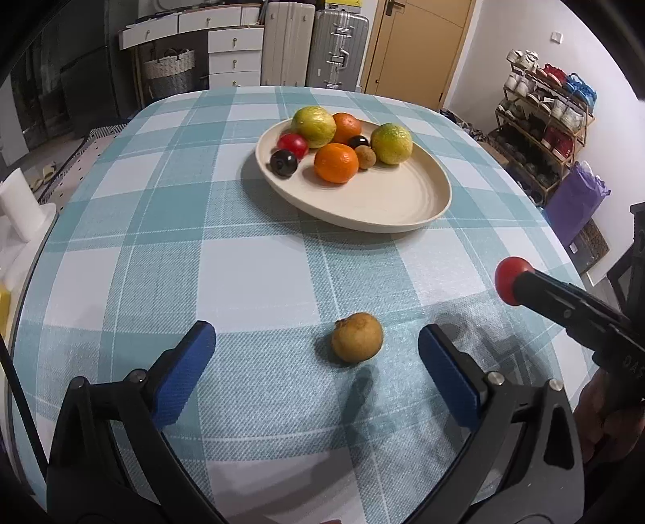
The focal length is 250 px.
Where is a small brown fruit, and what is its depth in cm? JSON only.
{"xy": [357, 339], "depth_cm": 11.9}
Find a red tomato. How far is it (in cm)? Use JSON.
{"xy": [292, 142], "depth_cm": 22.4}
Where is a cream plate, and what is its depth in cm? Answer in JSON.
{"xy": [383, 199], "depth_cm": 22.7}
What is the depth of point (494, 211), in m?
0.263
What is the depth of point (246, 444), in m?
0.097
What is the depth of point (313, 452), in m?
0.099
